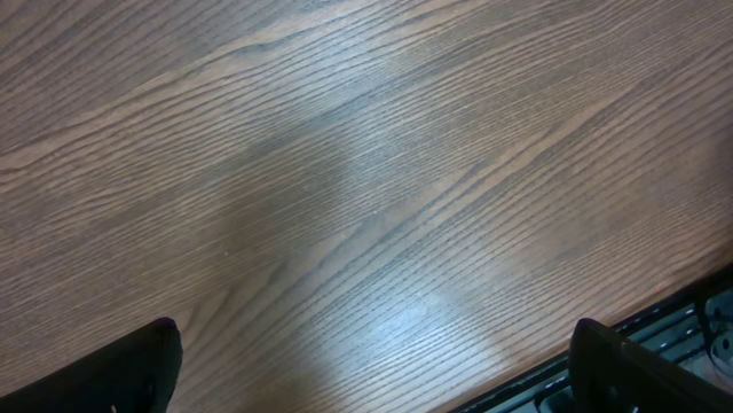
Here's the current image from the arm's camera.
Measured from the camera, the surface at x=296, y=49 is twenty-eight centimetres away.
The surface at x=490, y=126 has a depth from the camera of thirty-one centimetres.
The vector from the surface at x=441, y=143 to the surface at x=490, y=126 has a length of four centimetres.
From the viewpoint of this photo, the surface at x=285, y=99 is twenty-eight centimetres away.
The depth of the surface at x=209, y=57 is twenty-seven centimetres.
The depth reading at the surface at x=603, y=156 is thirty-two centimetres.
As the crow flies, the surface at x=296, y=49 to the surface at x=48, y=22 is seventeen centimetres.
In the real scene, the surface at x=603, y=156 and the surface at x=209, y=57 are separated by thirty-three centimetres, point to point.
